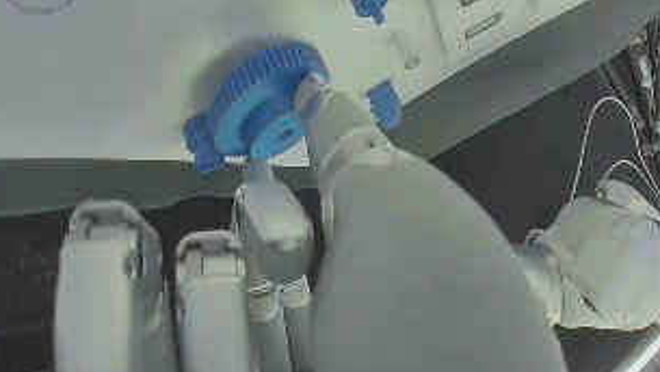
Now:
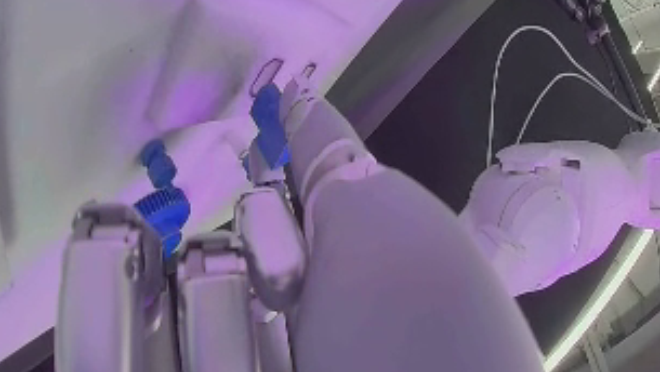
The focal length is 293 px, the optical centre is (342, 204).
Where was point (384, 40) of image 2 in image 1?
[517, 51]
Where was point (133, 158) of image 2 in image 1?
out of view
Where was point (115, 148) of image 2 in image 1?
out of view
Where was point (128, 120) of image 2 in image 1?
out of view
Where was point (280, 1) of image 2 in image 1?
out of view
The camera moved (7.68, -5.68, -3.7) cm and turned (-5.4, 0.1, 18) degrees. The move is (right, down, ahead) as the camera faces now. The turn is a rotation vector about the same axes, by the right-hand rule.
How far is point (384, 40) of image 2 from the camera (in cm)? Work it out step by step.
Match in image 1: (517, 51)
Lens distortion: too large to triangulate
Depth by eye ≈ 25.1 cm
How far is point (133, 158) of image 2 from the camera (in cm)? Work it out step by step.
Match in image 1: out of view, so can't triangulate
Depth by eye ≈ 11.8 cm
